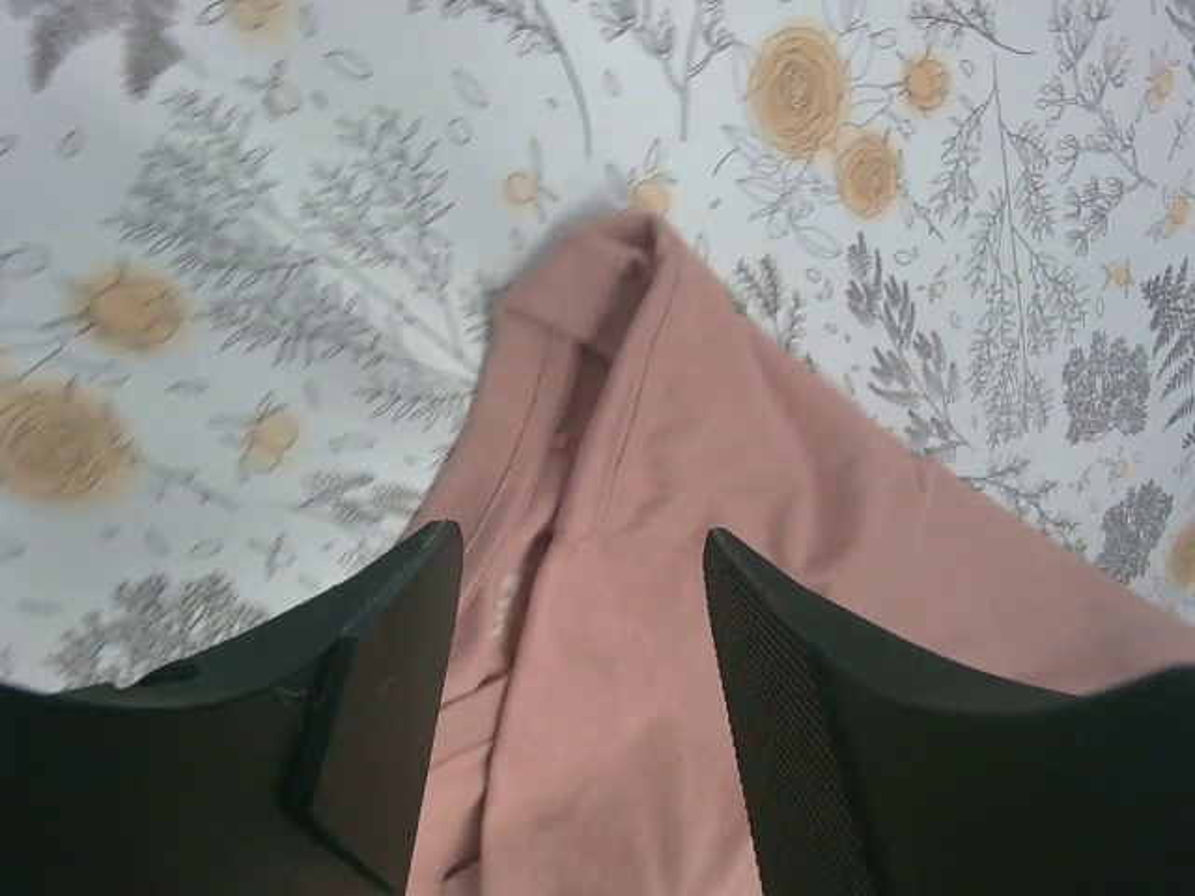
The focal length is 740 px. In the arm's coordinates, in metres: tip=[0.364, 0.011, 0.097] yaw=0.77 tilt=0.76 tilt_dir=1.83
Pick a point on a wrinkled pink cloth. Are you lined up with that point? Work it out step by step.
Wrinkled pink cloth: pixel (641, 420)
Where the gripper would land if lowered vertically: (464, 457)
Error right in the picture ≈ 0.058 m
Error up in the picture ≈ 0.008 m
Picture right, in the arm's axes = (cos(yaw), sin(yaw)) = (cos(0.77), sin(0.77)) = (0.718, 0.696)
Picture up, in the arm's axes = (-sin(yaw), cos(yaw)) = (-0.696, 0.718)
Move = error right × picture right + error up × picture up = 0.058 × (0.718, 0.696) + 0.008 × (-0.696, 0.718) = (0.036, 0.046) m
Goal = tip + move = (0.364, 0.011) + (0.036, 0.046) = (0.400, 0.057) m
Length of the move = √(0.036² + 0.046²) = 0.058 m
Lined up (within 0.02 m)? 0.058 ≥ 0.02, so no
